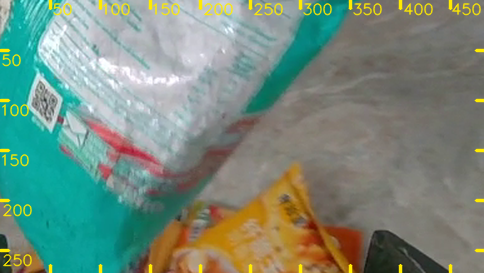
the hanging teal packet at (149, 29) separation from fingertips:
5.2 cm
